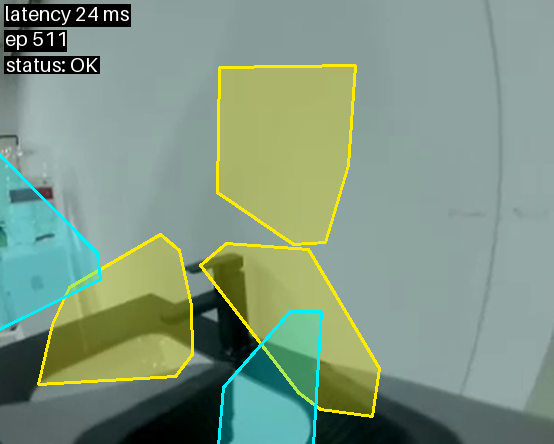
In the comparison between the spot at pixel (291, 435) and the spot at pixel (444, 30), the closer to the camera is the spot at pixel (444, 30).
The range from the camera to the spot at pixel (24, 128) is 70.0 in.
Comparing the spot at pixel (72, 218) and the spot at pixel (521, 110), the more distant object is the spot at pixel (72, 218).
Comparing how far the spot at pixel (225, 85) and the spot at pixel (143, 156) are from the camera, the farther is the spot at pixel (143, 156).
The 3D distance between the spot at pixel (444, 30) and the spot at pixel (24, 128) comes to 111.1 in.
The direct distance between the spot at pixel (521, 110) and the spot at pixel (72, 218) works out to 58.9 in.
